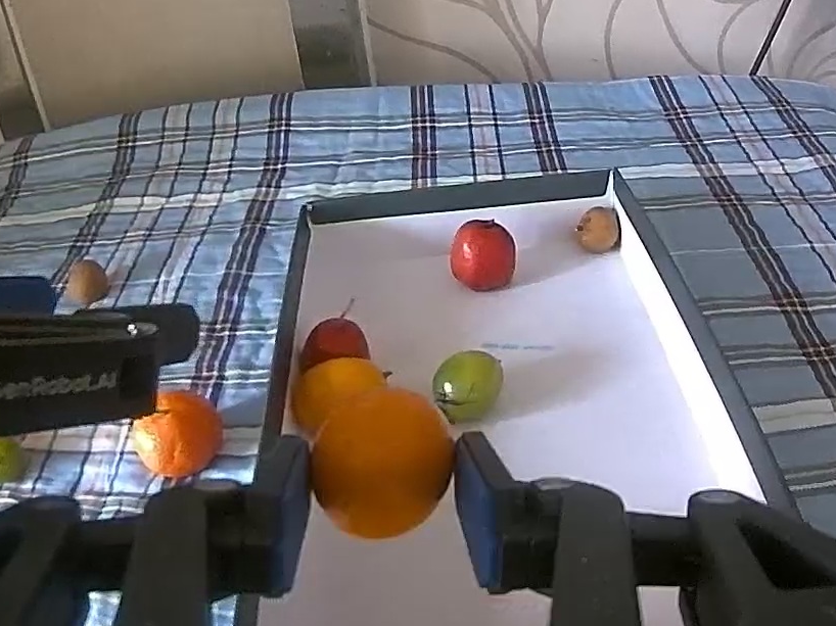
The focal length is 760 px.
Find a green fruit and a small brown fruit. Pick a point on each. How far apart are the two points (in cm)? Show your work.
Green fruit: pixel (469, 379), depth ≈ 30.0 cm
Small brown fruit: pixel (600, 227), depth ≈ 39.0 cm
Gap across the image ≈ 10.4 cm
Depth gap = 39.0 − 30.0 = 9.0 cm
Total distance = √(gap across the image² + depth gap²) = √(10.4² + 9.0²) = 13.8 cm
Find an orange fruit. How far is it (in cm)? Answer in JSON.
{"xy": [180, 439], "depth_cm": 30.2}
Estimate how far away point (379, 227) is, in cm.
41.2
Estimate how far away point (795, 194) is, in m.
0.423
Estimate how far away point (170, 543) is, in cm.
7.7
